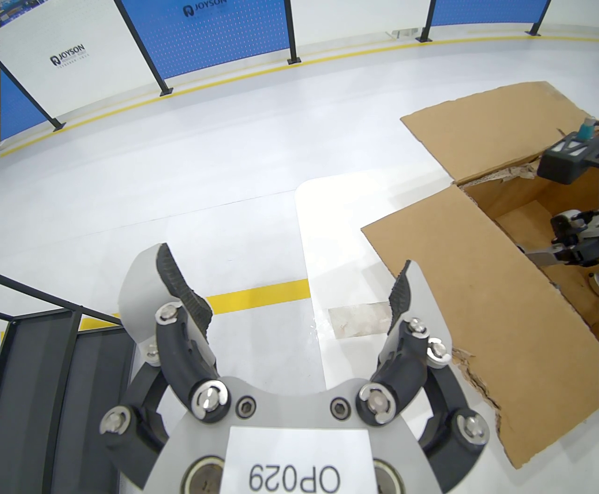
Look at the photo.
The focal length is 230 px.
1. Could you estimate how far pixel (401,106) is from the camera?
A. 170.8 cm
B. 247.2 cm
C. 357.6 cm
A
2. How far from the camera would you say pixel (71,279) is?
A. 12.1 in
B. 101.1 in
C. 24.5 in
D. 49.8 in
D
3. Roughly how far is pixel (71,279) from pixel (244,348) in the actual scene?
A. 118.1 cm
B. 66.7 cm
A
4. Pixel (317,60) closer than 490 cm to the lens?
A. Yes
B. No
A
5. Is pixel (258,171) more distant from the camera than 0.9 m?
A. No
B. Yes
B
